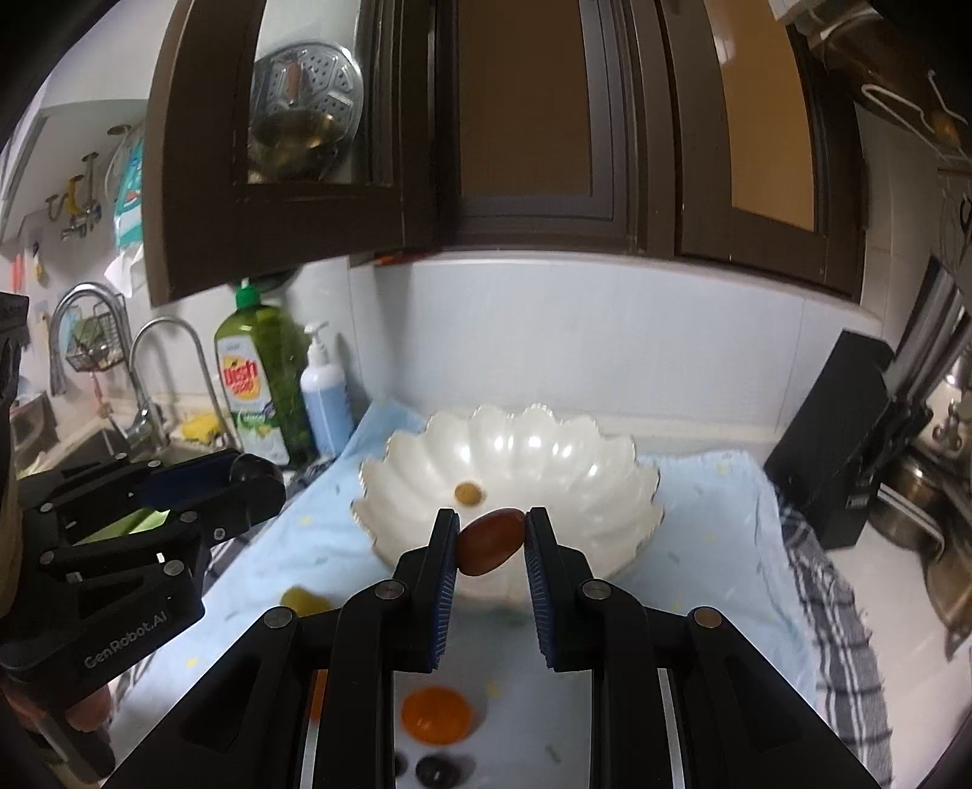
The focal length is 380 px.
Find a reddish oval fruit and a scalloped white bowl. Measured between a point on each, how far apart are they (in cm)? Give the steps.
Reddish oval fruit: at (494, 535), depth ≈ 11.4 cm
Scalloped white bowl: at (531, 459), depth ≈ 43.6 cm
Gap in the image plane ≈ 4.8 cm
Depth gap = 43.6 − 11.4 = 32.2 cm
Total distance = √(gap in the image plane² + depth gap²) = √(4.8² + 32.2²) = 32.6 cm
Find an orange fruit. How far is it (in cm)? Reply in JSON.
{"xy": [437, 716], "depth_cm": 17.2}
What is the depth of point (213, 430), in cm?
53.6
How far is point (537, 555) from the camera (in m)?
0.096
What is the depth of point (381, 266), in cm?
41.9
